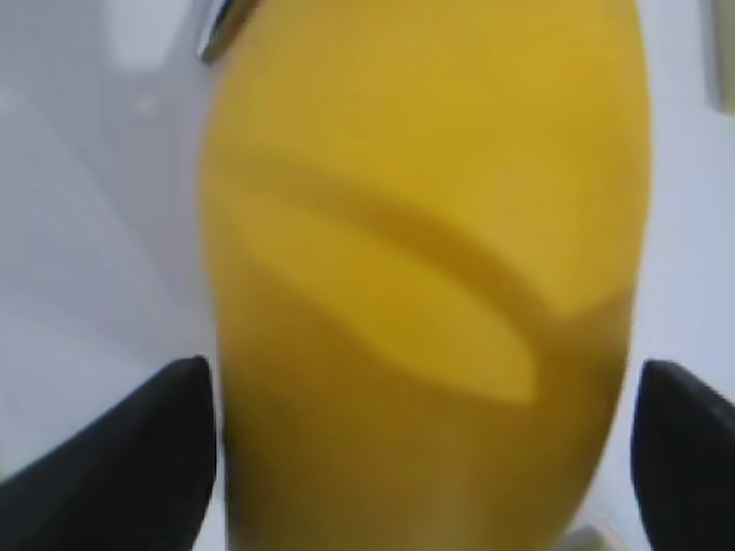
lens-to-spot at pixel column 674, row 182 distance: 13.9 centimeters
depth of the spot at pixel column 141, row 430: 9.6 centimeters
depth at the spot at pixel column 92, row 233: 13.3 centimeters
measured depth of the spot at pixel column 68, row 520: 7.8 centimeters
measured distance the spot at pixel column 68, row 520 to the spot at pixel column 166, row 271: 6.3 centimeters
the spot at pixel column 122, row 36 distance to camera: 12.5 centimeters
